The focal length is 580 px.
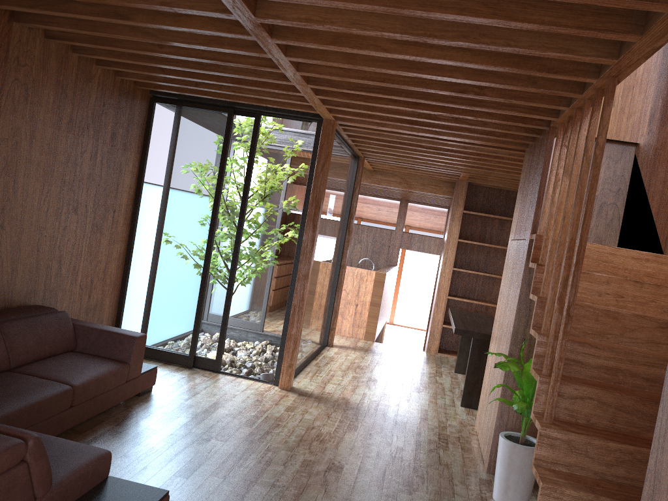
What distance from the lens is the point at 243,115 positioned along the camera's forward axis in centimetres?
498

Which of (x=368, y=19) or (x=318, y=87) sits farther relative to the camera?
(x=318, y=87)

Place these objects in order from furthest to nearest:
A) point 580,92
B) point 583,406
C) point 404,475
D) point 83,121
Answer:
1. point 83,121
2. point 404,475
3. point 580,92
4. point 583,406

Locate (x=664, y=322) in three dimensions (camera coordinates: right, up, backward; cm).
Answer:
(170, -36, -306)

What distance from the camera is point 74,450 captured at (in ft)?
7.99

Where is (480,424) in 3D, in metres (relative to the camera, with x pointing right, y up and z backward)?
(1.06, -1.32, -4.48)

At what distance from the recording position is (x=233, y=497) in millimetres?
2909

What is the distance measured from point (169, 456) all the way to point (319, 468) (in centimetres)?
86

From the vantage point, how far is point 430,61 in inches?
110

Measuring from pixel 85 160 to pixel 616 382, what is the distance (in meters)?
3.81

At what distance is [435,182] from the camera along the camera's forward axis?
7981 mm

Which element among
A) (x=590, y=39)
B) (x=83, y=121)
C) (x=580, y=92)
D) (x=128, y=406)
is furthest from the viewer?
(x=83, y=121)

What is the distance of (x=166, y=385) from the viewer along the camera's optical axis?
4462 mm

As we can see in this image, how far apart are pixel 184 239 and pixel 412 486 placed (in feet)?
9.32

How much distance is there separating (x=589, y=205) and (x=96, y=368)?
296 cm

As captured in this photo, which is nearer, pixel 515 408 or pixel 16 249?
pixel 515 408

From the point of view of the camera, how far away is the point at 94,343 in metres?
3.92

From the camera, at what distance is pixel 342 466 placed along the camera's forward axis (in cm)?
352

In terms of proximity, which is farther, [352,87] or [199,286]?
[199,286]

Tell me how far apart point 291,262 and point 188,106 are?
186 inches

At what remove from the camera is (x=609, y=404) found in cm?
272

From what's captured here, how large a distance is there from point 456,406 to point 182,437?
2.68 meters

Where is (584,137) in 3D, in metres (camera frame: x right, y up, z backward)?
(1.25, 0.60, -2.99)
